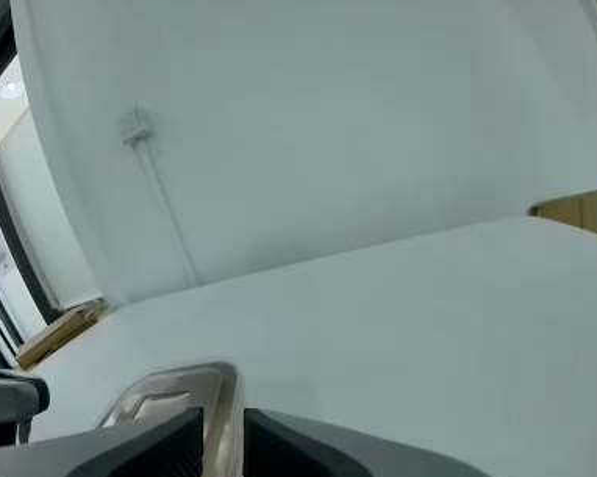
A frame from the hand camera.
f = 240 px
**Question:** Say which is nearer to the lens: pixel (193, 312) or pixel (424, 225).
**Answer:** Pixel (193, 312).

**Question:** Say which is nearer to the lens: pixel (150, 188) or pixel (49, 241).
**Answer:** Pixel (150, 188).

**Question:** Say which is nearer to the lens: pixel (335, 91) or pixel (258, 330).
**Answer:** Pixel (258, 330).

**Question:** how far between pixel (258, 330) and pixel (335, 91)
**Answer:** 58.3 cm.

**Question:** Estimate the camera's range to pixel (349, 423).
**Answer:** 16.5 cm.

**Question:** What's the 3D distance pixel (150, 188) to pixel (193, 312)?
**Answer:** 39.5 cm.

